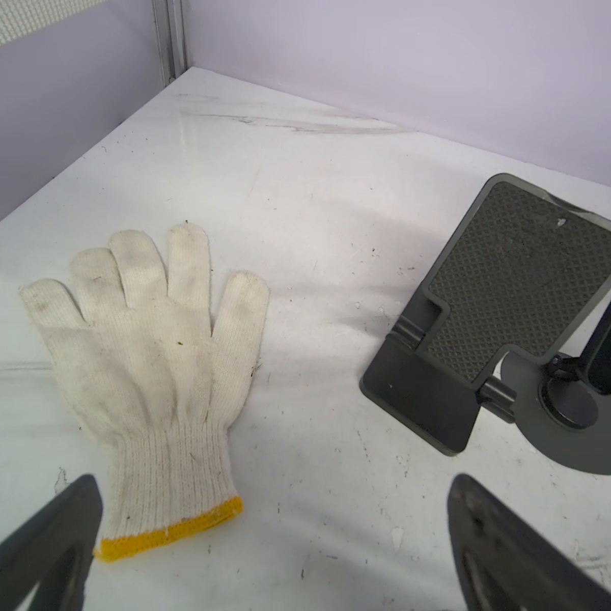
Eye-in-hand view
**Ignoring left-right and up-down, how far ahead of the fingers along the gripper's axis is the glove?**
around 0.10 meters

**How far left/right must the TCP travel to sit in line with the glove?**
left: 0.08 meters

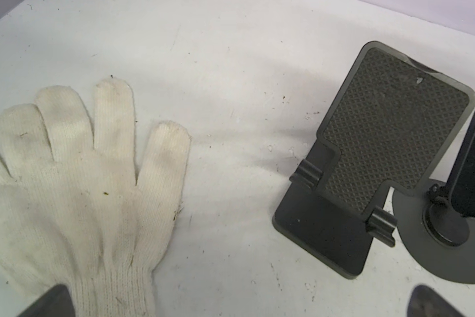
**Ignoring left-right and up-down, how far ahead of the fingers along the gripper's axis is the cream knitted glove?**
around 0.10 meters

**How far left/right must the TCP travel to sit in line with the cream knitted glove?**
left: 0.11 meters

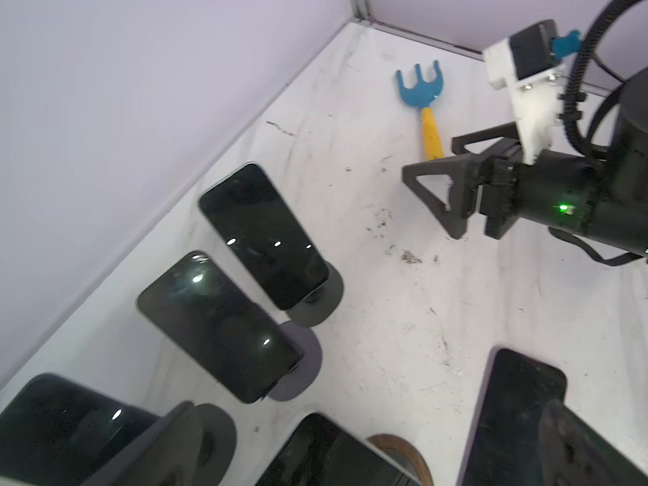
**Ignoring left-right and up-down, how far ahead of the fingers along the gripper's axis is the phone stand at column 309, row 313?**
around 0.28 meters

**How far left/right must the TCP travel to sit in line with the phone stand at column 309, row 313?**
left: 0.08 meters

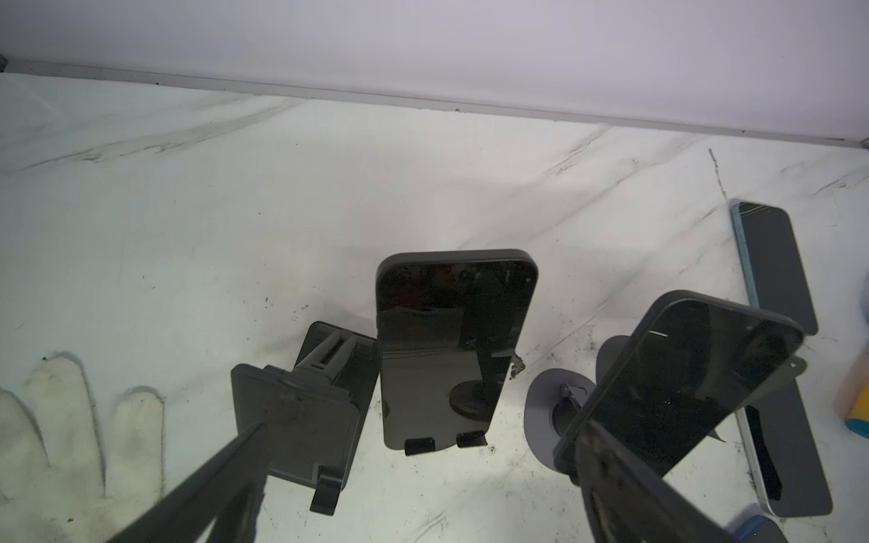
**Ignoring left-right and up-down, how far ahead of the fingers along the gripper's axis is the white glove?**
around 0.06 meters

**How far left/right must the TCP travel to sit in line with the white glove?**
left: 0.23 meters

